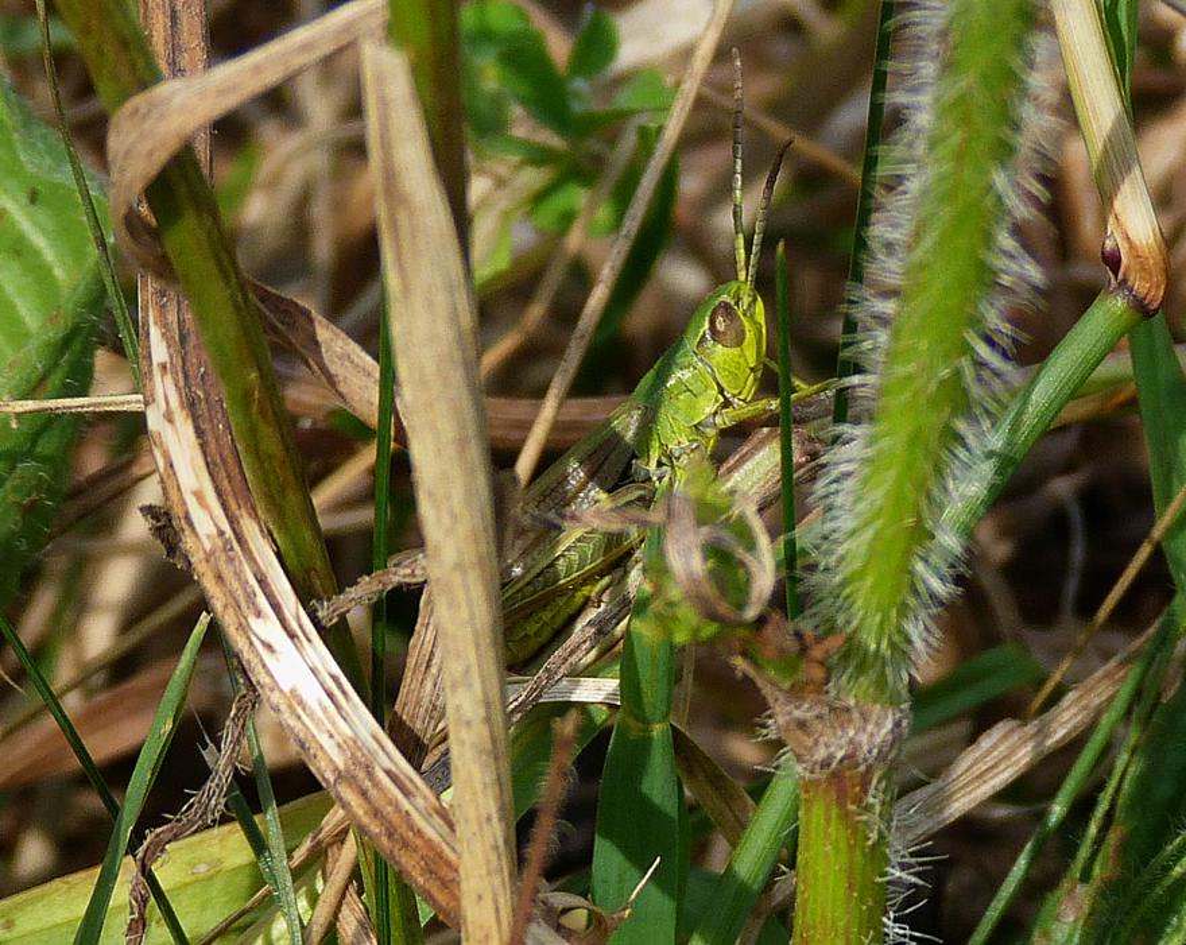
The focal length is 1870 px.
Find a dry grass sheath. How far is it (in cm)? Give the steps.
Location: (444, 481)
Endpoints: (390, 50), (504, 940)
Size in the image = sqrt((504 - 390)^2 + (940 - 50)^2) = 897 px
Actual size ≈ 2.8 cm
Distance from the camera = focal length * actual size / size in the image = 1870 * 2.8 / 897 = 5.8 cm
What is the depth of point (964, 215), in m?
0.053
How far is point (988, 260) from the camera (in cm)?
5.3
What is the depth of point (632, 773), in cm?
6.9
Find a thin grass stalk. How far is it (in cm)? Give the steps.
Location: (378, 619)
Endpoints: (378, 942), (383, 306)
Size in the image = sqrt((383 - 378)^2 + (942 - 306)^2) = 636 px
Actual size ≈ 2.4 cm
Distance from the camera = focal length * actual size / size in the image = 1870 * 2.4 / 636 = 7.1 cm
